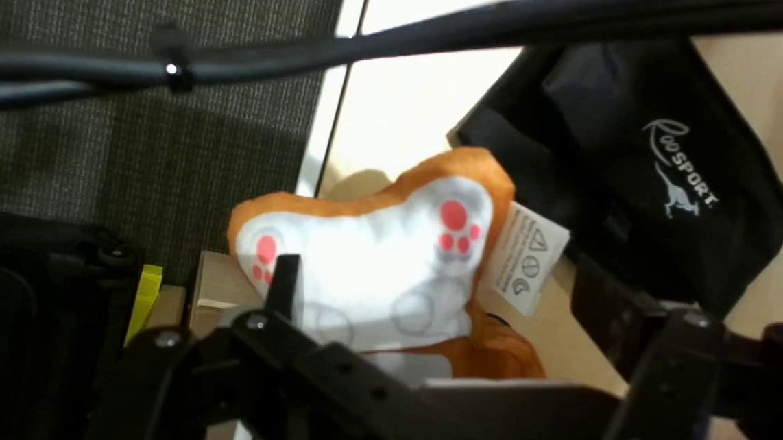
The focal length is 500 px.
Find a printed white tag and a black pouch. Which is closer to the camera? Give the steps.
Printed white tag: pixel (525, 255), depth ≈ 16.8 cm
Black pouch: pixel (659, 179), depth ≈ 23.3 cm
Depths: 16.8 < 23.3
Closer: printed white tag
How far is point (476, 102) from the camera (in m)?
0.224
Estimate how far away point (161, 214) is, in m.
0.855
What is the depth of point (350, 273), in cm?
16.5
